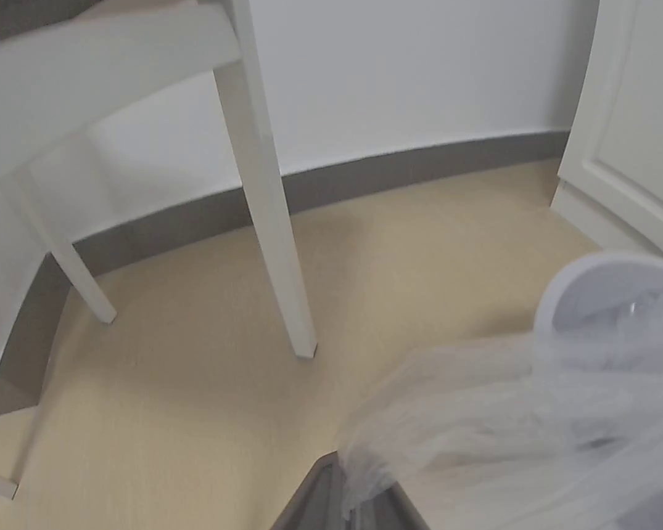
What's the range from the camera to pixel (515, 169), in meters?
That's 0.788 meters.
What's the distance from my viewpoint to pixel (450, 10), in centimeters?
50.3 centimeters from the camera.
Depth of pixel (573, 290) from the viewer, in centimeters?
About 17.3 centimeters.
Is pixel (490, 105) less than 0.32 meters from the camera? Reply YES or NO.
NO.
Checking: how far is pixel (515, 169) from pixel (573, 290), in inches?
Approximately 30.0 inches.
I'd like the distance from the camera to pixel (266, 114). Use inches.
Approximately 9.1 inches.
